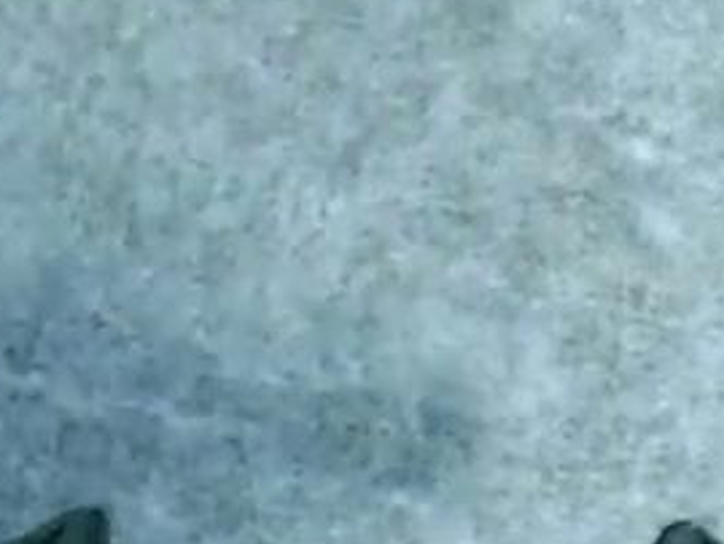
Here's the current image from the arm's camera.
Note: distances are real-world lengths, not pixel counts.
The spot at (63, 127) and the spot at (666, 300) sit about 8.3 cm from each other.
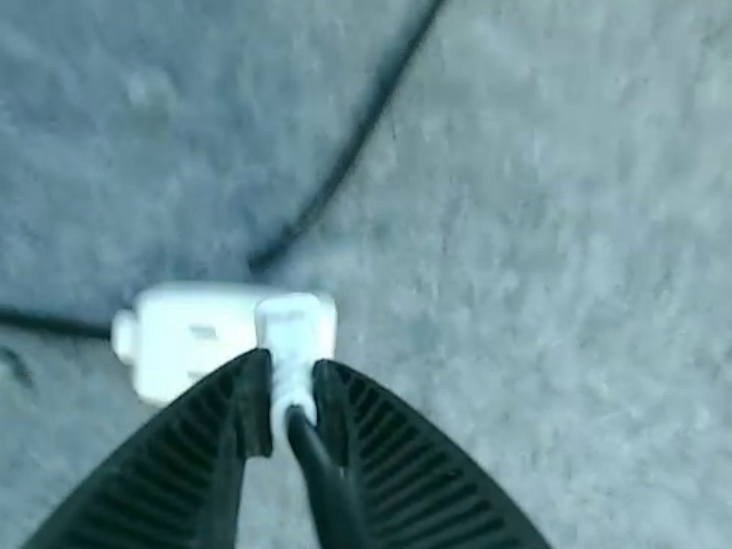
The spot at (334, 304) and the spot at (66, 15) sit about 11.5 cm from each other.
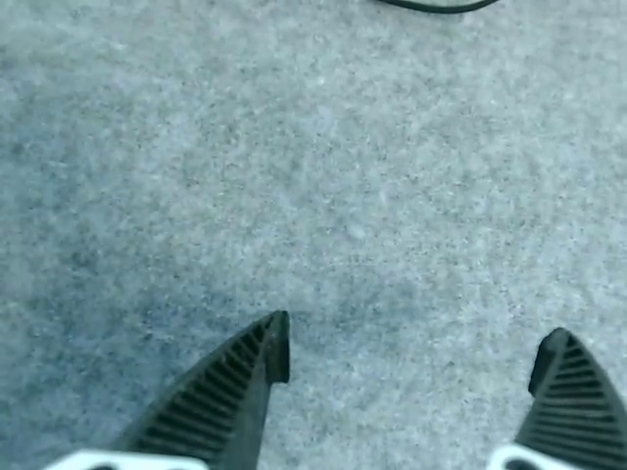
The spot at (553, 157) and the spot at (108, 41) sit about 19.6 cm from each other.
